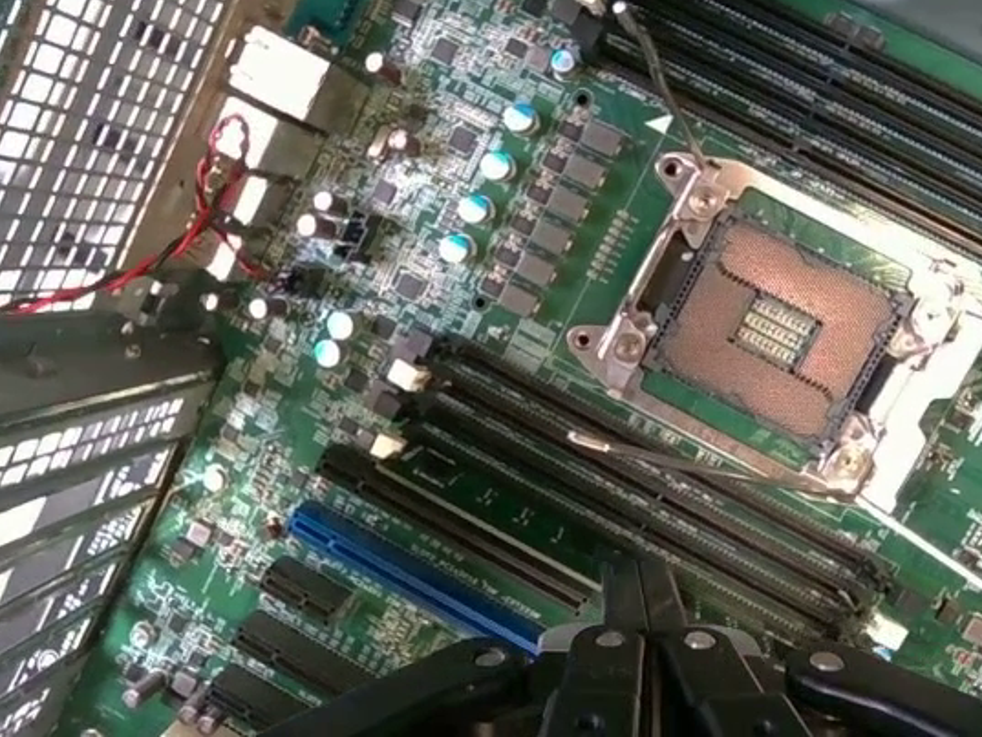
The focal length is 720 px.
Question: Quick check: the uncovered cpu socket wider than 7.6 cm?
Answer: no

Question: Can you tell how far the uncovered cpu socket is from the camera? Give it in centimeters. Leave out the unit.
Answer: 20.7

